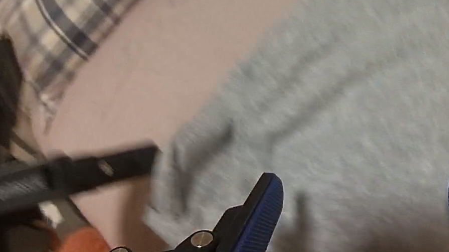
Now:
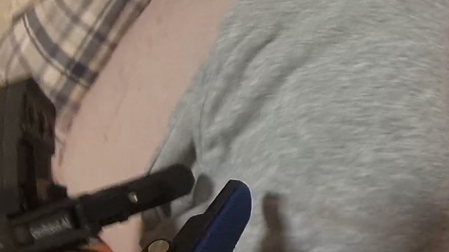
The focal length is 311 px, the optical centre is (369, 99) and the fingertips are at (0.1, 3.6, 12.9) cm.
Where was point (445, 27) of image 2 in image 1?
out of view
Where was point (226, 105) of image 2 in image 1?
[277, 107]
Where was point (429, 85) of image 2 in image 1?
out of view
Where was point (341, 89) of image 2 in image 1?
[401, 106]
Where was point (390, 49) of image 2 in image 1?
[446, 76]
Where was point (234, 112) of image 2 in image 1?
[287, 116]
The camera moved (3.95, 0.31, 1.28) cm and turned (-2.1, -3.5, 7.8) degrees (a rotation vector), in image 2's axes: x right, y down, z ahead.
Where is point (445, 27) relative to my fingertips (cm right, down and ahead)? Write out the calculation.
Match in image 1: out of view, so can't triangulate
Estimated depth ≈ 17.0 cm
Right of the camera ≈ 4.3 cm
Down from the camera ≈ -4.1 cm
Offset = (right, down, depth) − fingertips = (4.3, -4.1, 17.0) − (0.1, 3.6, 12.9) = (4.2, -7.7, 4.1) cm
Would closing now pinch that exact spot? no
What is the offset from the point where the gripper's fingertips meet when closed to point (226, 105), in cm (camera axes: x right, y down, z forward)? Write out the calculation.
Match in image 1: (277, 107)
Lens distortion: too large to triangulate
Estimated depth ≈ 16.9 cm
Right of the camera ≈ -8.4 cm
Down from the camera ≈ 0.4 cm
Offset = (right, down, depth) − fingertips = (-8.4, 0.4, 16.9) − (0.1, 3.6, 12.9) = (-8.5, -3.2, 4.0) cm
Would closing now pinch that exact spot? no
